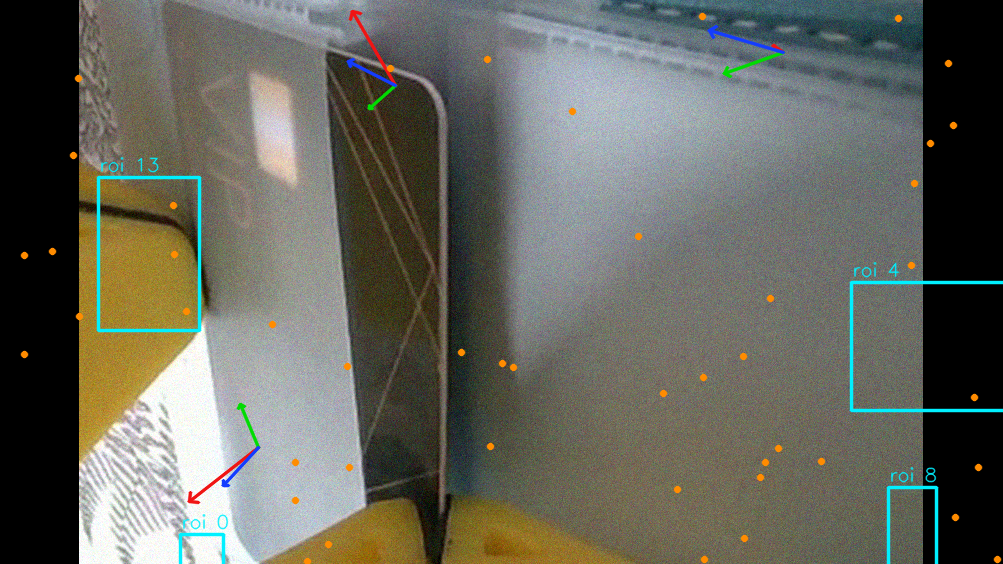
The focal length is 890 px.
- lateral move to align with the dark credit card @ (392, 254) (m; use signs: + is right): -0.004
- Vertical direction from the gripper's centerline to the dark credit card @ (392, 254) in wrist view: up
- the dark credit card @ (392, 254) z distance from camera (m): 0.082
